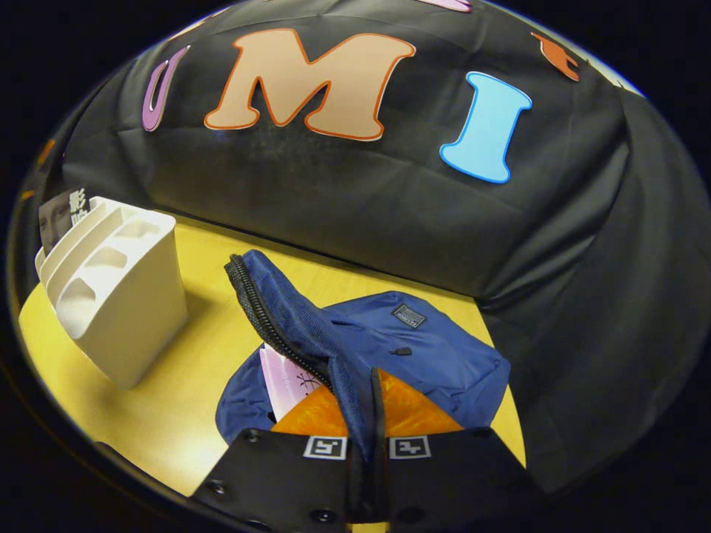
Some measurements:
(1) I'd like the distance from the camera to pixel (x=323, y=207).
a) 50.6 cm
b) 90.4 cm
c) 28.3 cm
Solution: a
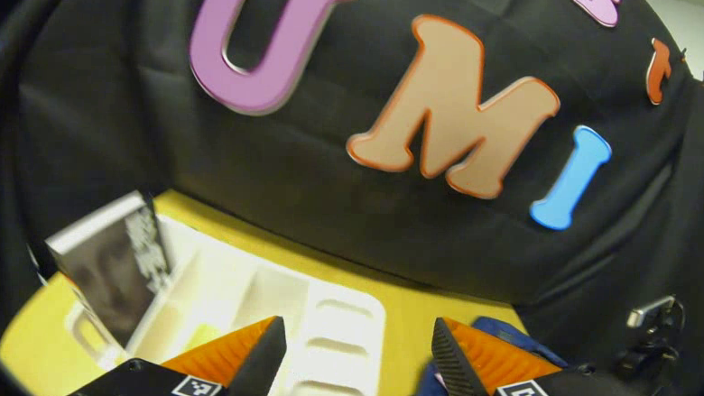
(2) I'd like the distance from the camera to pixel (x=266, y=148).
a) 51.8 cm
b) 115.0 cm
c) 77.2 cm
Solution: a
